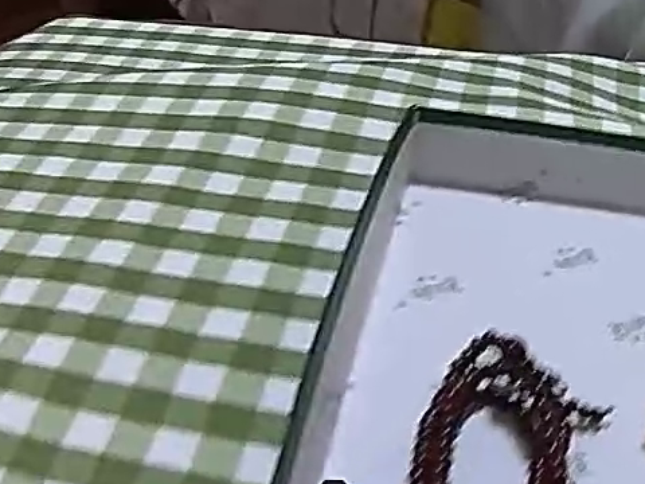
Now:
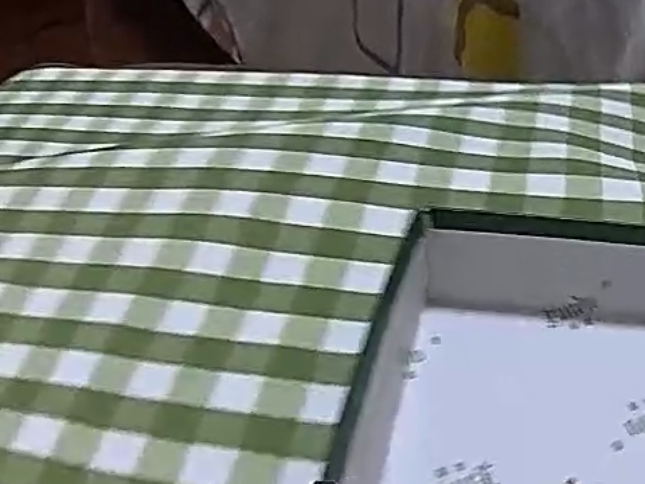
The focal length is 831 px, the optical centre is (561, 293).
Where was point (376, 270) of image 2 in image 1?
[372, 160]
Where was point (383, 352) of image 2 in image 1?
[385, 190]
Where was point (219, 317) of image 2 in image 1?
[252, 183]
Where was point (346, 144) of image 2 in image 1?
[346, 77]
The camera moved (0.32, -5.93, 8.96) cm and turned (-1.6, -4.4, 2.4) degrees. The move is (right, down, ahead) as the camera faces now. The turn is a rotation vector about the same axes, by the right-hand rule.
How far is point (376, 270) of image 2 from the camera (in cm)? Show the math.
Same point in image 1: (372, 160)
Lens distortion: small
Without the rotation = (372, 160) rotated by (1.6, 4.4, -2.4) degrees = (432, 145)
Disparity in y = 145 - 270 = -125 px
Pixels from centre = 145 - 293 = -148 px
Depth = (focal length × move down - pixels from centre × move ahead) / disparity = (831 × (-5.93) - (-148) × 8.96) / (-125) = (-4927.83 - (-1326.08)) / (-125) = -3601.75 / (-125) = 28.8 cm
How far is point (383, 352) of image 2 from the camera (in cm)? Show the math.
Same point in image 1: (385, 190)
Lens distortion: small
Without the rotation = (385, 190) rotated by (1.6, 4.4, -2.4) degrees = (446, 174)
Disparity in y = 174 - 352 = -178 px
Pixels from centre = 174 - 293 = -119 px
Depth = (focal length × move down - pixels from centre × move ahead) / disparity = (831 × (-5.93) - (-119) × 8.96) / (-178) = (-4927.83 - (-1066.24)) / (-178) = -3861.59 / (-178) = 21.7 cm
